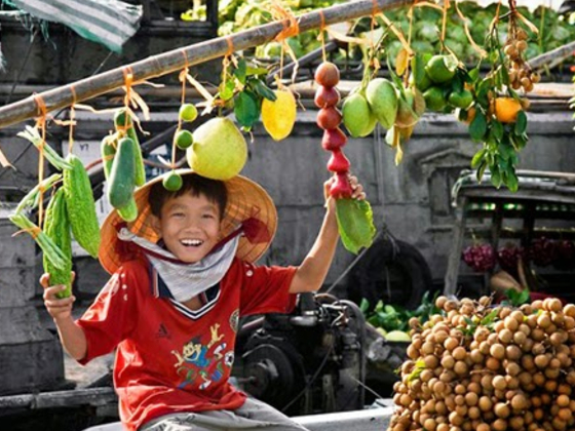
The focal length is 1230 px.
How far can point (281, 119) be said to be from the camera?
3.32m

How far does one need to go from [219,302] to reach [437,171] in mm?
7162

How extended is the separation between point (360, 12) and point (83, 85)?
745 mm

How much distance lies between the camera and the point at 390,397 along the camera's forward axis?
8.42m

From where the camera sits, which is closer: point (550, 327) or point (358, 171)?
point (550, 327)

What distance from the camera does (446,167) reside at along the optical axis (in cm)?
1102

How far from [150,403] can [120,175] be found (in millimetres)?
1201

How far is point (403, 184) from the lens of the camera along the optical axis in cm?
1092

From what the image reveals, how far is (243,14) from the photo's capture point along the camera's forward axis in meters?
12.1

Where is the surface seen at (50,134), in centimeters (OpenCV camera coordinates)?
(-169, -58, 889)

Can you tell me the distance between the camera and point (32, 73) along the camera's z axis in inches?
402

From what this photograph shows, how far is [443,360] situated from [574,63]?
9.83 metres

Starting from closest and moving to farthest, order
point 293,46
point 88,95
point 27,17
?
point 88,95 → point 27,17 → point 293,46

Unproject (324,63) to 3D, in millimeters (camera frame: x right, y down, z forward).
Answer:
(101, -412, 3329)

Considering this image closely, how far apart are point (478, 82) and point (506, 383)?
2.89ft

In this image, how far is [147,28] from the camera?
10.3 meters

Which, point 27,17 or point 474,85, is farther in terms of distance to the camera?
point 27,17

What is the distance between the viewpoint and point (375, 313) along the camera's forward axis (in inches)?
388

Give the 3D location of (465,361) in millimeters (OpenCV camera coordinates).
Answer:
(519, 426, 3579)

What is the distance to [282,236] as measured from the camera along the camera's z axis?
10552 mm

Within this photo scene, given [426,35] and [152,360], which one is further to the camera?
[426,35]

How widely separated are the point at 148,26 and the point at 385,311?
3.08 meters

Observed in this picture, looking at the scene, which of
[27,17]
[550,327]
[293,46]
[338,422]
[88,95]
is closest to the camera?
[88,95]
